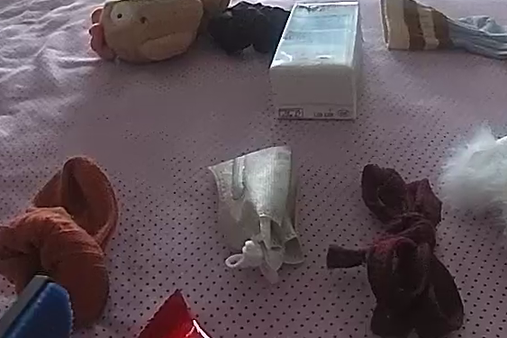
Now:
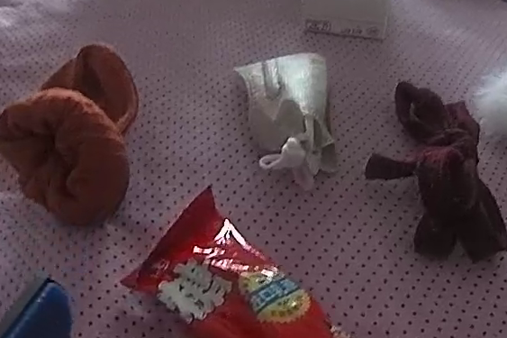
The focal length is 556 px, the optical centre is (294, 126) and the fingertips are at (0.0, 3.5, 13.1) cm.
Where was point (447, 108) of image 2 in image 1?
[408, 189]
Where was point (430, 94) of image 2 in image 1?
[393, 174]
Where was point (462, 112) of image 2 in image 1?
[423, 191]
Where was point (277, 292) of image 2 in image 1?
out of view
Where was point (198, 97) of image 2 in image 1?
[177, 198]
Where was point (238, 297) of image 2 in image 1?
out of view
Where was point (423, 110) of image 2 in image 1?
[386, 193]
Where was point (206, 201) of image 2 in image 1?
[176, 302]
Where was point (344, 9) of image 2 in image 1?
[314, 95]
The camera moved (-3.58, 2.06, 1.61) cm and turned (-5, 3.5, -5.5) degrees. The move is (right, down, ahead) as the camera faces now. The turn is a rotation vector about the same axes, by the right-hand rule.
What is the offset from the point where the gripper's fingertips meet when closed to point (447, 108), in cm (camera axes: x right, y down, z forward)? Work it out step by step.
Match in image 1: (408, 189)
Lens distortion: small
Corrected for the turn = (408, 189) rotated by (5, -3.5, 5.5) degrees = (368, 149)
Shift in x = 368 - 447 = -79 px
Pixels from centre = 368 - 294 = 74 px
Depth = (focal length × move right - pixels from centre × move ahead) / shift = (556 × (-3.58) - 74 × 1.61) / (-79) = (-1990.48 - 119.14) / (-79) = -2109.62 / (-79) = 26.7 cm
Right of the camera ≈ 7.5 cm
Down from the camera ≈ -0.9 cm
From the fingertips = (right, down, depth) - fingertips = (7.5, -0.9, 26.7) - (0.0, 3.5, 13.1) = (7.5, -4.4, 13.6) cm
Is that point where the fingertips would close? no
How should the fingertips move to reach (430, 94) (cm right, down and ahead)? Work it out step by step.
Match in image 1: (393, 174)
Lens distortion: small
Corrected for the turn = (393, 174) rotated by (5, -3.5, 5.5) degrees = (355, 133)
Shift in x = 355 - 430 = -75 px
Pixels from centre = 355 - 294 = 61 px
Depth = (focal length × move right - pixels from centre × move ahead) / shift = (556 × (-3.58) - 61 × 1.61) / (-75) = (-1990.48 - 98.21) / (-75) = -2088.69 / (-75) = 27.8 cm
Right of the camera = (x - centre x) × depth / focal length = (430 - 294) × 27.8 / 556 = 6.8 cm
Down from the camera = (y - centre y) × depth / focal length = (94 - 126) × 27.8 / 556 = -1.6 cm
From the fingertips = (right, down, depth) - fingertips = (6.8, -1.6, 27.8) - (0.0, 3.5, 13.1) = (6.8, -5.1, 14.7) cm
Is that point where the fingertips would close? no
